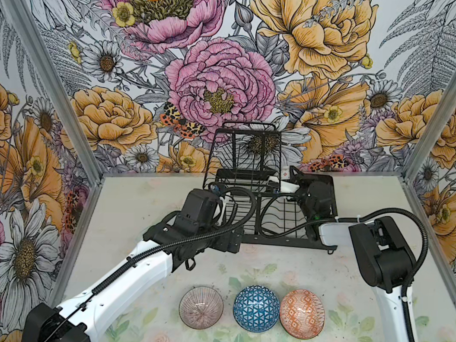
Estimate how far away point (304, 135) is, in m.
1.146
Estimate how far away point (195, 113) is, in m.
1.077
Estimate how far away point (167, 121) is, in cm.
110.1
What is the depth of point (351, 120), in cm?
110.1
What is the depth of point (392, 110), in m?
1.073
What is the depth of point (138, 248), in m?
0.550
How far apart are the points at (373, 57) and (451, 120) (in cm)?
34.3
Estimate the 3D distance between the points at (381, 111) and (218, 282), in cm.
75.6
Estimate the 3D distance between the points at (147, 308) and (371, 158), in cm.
94.0
